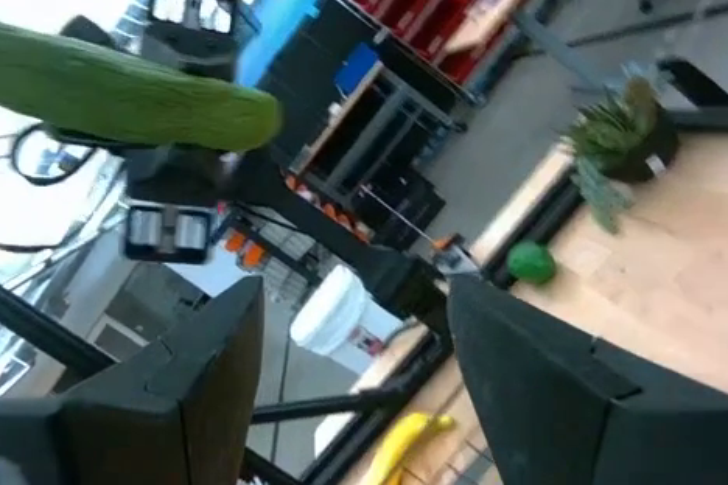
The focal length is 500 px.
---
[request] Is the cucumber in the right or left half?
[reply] Left.
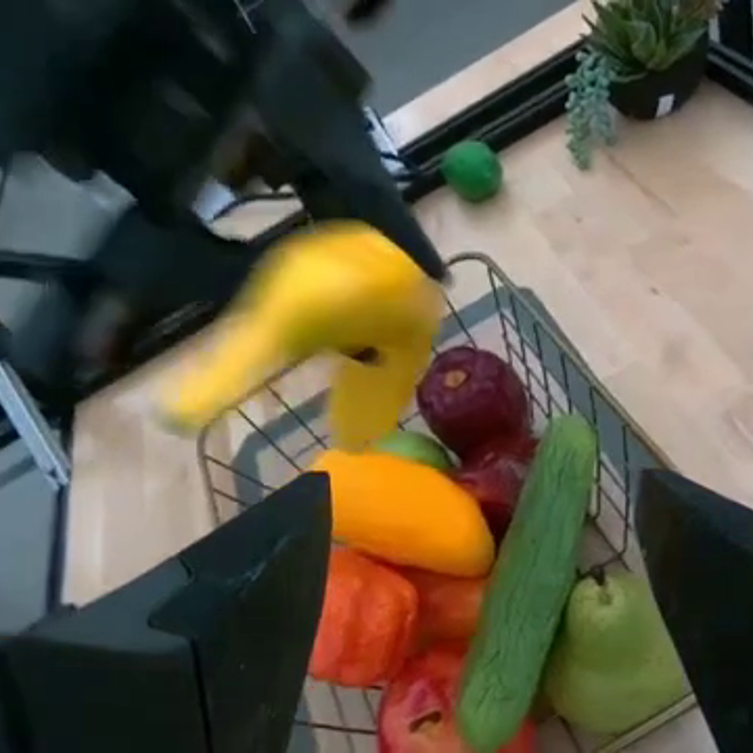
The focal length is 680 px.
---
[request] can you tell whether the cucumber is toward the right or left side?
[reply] Right.
